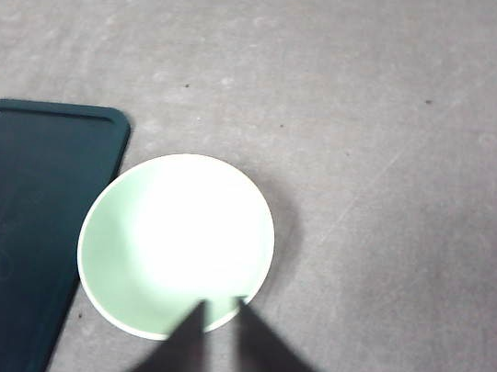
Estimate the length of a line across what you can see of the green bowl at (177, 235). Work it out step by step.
True size ≈ 13.6 cm
Opposite edges: (78, 264), (272, 226)
Size in the image = √((272 − 78)² + (264 − 226)²) = 198 px
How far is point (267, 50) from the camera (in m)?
0.428
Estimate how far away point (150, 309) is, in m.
0.316
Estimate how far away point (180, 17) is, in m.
0.463
